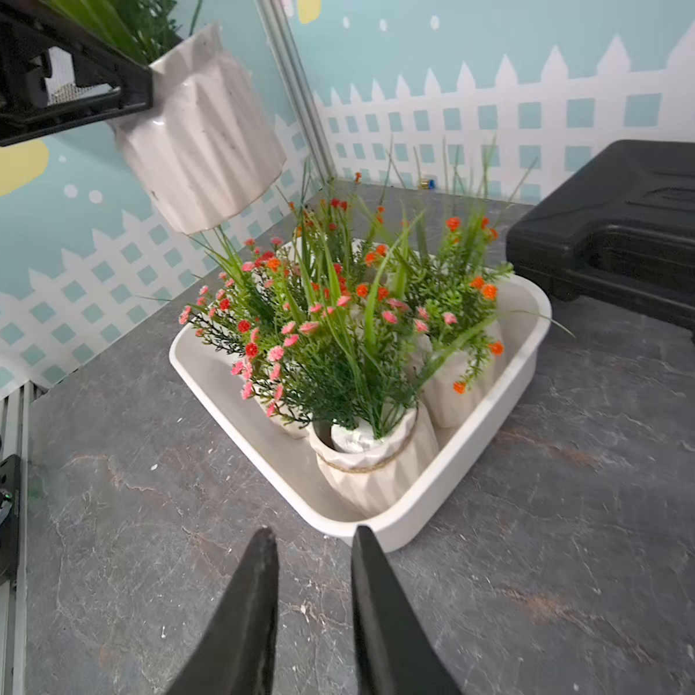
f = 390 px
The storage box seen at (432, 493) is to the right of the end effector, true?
Yes.
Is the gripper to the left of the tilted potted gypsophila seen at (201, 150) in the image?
No.
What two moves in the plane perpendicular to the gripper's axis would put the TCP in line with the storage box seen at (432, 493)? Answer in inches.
3 right and 4 down
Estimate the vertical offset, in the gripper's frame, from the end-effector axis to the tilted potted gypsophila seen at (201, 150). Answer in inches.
3 up
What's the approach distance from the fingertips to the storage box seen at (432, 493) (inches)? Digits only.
5
